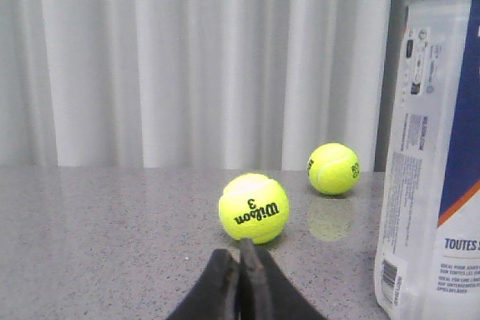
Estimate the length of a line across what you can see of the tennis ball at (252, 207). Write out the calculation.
Real size ≈ 6.7 cm
Edges: (219, 200), (288, 215)
Size in the image = √((288 − 219)² + (215 − 200)²) = 71 px
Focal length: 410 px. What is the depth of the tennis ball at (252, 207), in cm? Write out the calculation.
Depth = focal length × real size ÷ size in the image = 410 × 6.7 ÷ 71 = 38.7 cm
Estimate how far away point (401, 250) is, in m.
0.26
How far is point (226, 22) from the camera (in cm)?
60.5
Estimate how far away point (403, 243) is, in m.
0.26
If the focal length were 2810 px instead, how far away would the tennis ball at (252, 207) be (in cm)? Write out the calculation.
Depth = focal length × real size ÷ size in the image = 2810 × 6.7 ÷ 71 = 265.2 cm
